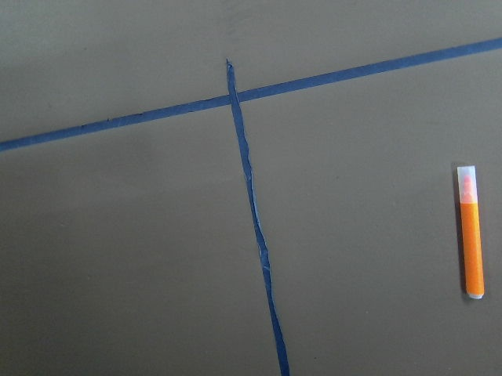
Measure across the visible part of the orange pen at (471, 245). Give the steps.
True span ≈ 13.6 cm
Endpoints: (466, 166), (476, 299)
Span in the image = √((476 - 466)² + (299 - 166)²) = 133 px
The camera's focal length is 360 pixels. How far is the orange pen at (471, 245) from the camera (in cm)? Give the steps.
Distance from the camera = focal length · true span / span in the image = 360 · 13.6 / 133 = 36.8 cm
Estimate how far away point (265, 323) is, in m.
0.394
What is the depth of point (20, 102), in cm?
39.2
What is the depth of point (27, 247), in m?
0.407
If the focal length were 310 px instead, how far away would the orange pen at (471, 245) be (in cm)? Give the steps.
Distance from the camera = focal length · true span / span in the image = 310 · 13.6 / 133 = 31.7 cm
